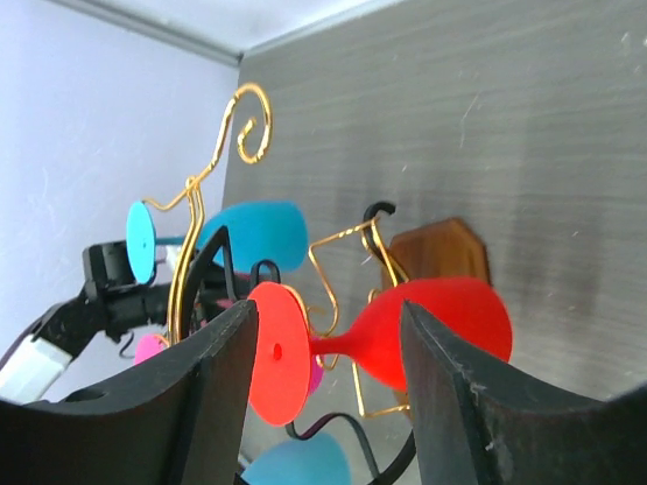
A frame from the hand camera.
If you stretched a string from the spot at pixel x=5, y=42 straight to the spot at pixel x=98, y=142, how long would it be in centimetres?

19.1 centimetres

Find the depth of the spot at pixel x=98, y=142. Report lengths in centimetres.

82.3 centimetres

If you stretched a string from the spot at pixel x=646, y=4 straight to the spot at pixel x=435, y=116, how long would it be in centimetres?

21.0 centimetres

